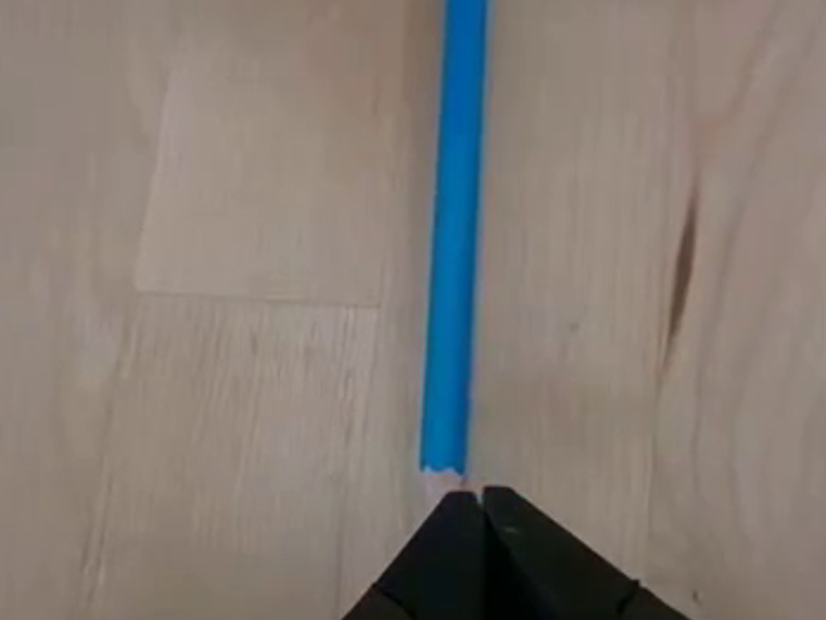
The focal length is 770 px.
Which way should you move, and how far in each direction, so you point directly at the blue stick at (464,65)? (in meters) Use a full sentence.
Relative to where the gripper currently aims, the blue stick at (464,65) lies 0.003 m right and 0.064 m up.
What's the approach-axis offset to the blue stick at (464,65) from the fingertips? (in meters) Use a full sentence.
The remaining forward travel before the fingers are even with the blue stick at (464,65) is 0.049 m.
